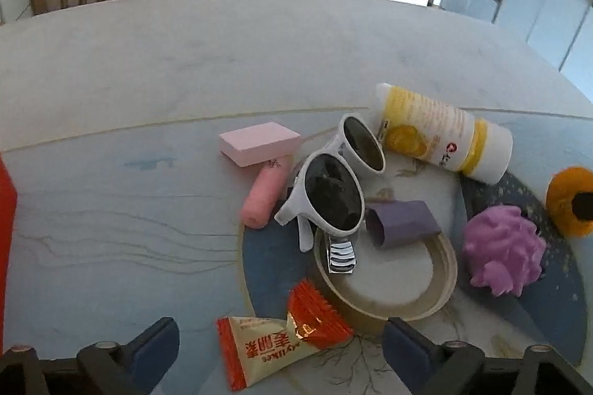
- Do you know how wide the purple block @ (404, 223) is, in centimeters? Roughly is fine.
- I'd say 2 cm.
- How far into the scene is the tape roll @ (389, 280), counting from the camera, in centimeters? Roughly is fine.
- 18 cm from the camera.
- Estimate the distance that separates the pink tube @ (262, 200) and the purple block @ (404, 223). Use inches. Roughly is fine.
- About 3 in, straight-line.
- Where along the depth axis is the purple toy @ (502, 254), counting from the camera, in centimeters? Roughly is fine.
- About 18 cm from the camera.
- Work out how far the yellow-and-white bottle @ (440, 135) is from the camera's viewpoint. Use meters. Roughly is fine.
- It's about 0.24 m away.
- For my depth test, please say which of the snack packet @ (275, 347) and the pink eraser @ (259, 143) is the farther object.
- The pink eraser is further.
